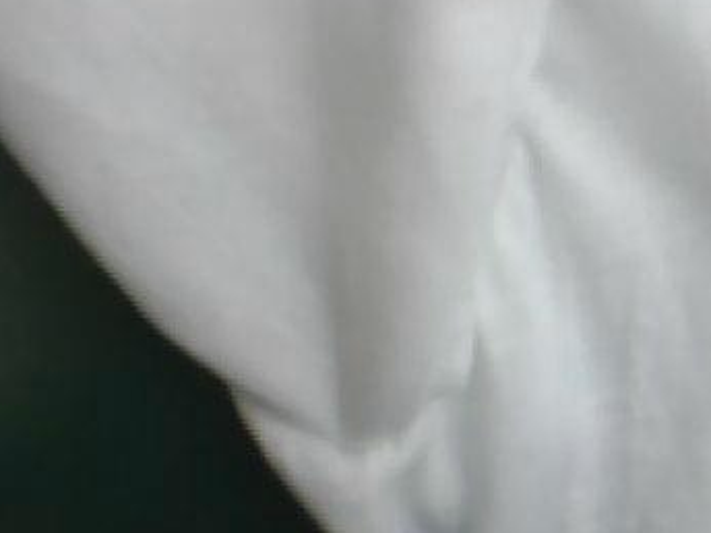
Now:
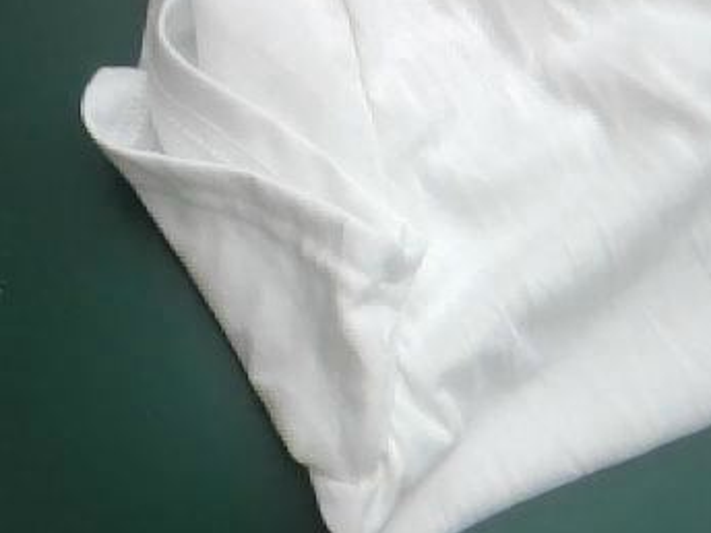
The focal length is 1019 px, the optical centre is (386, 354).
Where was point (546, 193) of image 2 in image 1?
out of view
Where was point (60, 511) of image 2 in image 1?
out of view
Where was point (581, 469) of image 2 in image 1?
out of view
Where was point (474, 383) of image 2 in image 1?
out of view
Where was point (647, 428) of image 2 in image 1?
out of view
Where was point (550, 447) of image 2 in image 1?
out of view
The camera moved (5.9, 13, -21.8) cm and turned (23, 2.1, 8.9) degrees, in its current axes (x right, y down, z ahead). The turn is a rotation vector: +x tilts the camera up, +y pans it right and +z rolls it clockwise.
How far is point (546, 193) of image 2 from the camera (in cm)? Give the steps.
In image 1: out of view, so can't triangulate
Depth: about 32.0 cm
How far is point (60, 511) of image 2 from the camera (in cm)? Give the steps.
In image 1: out of view, so can't triangulate
Depth: about 29.7 cm
